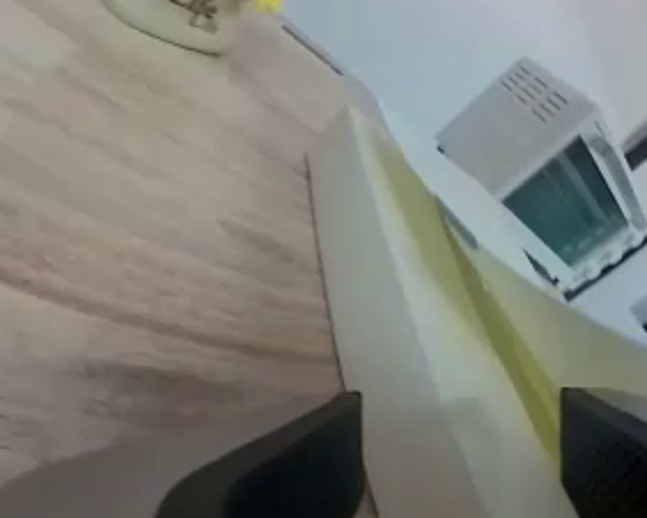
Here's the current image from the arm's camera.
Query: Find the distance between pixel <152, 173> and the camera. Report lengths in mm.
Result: 184
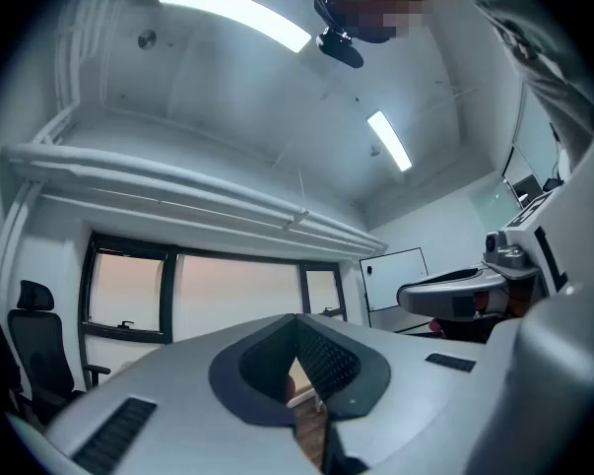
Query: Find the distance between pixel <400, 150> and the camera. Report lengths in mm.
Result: 1544
